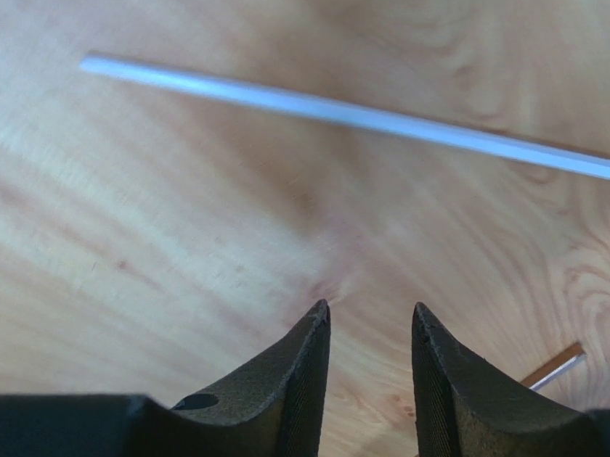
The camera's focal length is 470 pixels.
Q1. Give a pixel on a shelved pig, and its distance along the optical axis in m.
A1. I can't find the shelved pig in this picture.

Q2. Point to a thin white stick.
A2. 404,125

